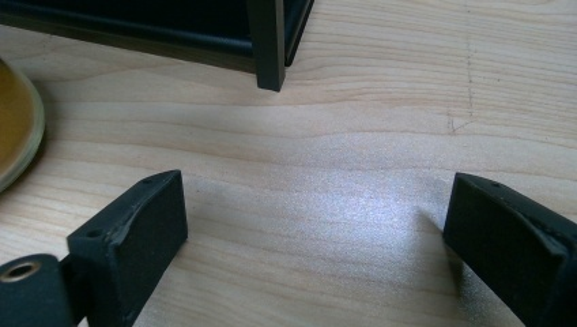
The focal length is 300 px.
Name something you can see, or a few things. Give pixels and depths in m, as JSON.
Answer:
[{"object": "amber jar", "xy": [17, 128], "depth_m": 0.136}]

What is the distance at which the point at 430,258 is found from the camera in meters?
0.124

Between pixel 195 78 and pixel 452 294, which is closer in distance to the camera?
pixel 452 294

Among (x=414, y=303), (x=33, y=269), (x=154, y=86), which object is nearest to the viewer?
(x=33, y=269)

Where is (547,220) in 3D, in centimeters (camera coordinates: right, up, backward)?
(5.8, -1.3, -6.6)

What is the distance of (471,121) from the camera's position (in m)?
0.151

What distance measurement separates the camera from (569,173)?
136 millimetres

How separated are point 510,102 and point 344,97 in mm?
87

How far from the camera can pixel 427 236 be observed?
0.128m

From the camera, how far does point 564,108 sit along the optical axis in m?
0.153

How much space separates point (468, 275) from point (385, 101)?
0.090 metres

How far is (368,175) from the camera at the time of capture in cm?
14.0

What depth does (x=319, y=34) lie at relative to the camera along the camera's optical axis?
0.589 ft

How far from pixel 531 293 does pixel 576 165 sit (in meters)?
0.111

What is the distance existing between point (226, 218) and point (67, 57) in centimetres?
14.2

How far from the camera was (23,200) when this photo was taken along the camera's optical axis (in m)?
0.135

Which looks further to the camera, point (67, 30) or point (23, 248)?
point (67, 30)

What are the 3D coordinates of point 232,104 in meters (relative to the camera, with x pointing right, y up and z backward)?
(-0.030, 0.032, -0.158)
